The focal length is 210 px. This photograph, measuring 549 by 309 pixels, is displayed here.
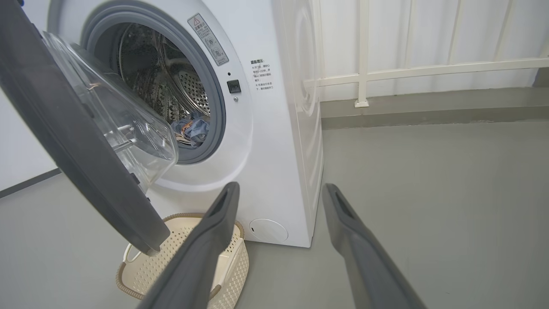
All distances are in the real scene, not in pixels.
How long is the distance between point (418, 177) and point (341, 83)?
1.771ft

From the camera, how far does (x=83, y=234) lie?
77.9cm

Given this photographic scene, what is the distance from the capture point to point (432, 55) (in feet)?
2.918

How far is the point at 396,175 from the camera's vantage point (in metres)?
0.703

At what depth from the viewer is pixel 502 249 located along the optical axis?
0.432 meters

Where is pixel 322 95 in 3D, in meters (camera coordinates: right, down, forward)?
(0.250, -0.295, 1.093)

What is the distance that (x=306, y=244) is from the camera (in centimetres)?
51.7

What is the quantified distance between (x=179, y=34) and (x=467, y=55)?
3.739 ft

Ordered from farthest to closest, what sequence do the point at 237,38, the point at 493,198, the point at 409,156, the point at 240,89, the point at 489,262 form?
the point at 409,156, the point at 493,198, the point at 489,262, the point at 240,89, the point at 237,38

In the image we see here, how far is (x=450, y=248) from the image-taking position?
465mm

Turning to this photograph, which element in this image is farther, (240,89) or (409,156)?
(409,156)

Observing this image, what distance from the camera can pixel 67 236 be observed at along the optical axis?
79.0cm

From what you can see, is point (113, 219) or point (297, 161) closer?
point (113, 219)

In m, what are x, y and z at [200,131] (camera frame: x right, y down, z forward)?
(-0.177, -0.049, 0.500)

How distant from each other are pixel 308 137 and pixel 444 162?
556mm

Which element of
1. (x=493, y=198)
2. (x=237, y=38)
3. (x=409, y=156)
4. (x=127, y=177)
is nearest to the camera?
(x=127, y=177)

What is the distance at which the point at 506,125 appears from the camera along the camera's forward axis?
0.794 m

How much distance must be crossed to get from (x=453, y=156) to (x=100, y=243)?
4.239 feet

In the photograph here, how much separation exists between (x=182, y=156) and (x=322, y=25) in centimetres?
83.3

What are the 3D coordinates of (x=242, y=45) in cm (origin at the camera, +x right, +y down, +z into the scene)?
(-4.7, -15.6, 30.1)

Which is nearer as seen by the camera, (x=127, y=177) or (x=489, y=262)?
(x=127, y=177)

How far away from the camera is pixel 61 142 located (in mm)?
161

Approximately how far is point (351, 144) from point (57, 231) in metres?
1.315
